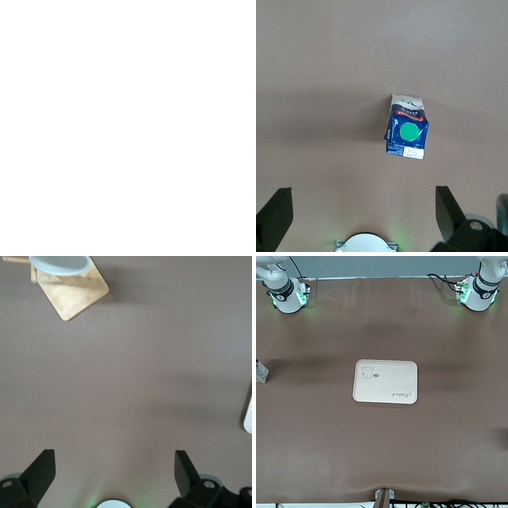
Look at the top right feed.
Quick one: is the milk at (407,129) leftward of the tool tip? No
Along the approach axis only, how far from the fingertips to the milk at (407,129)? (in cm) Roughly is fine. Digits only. 27
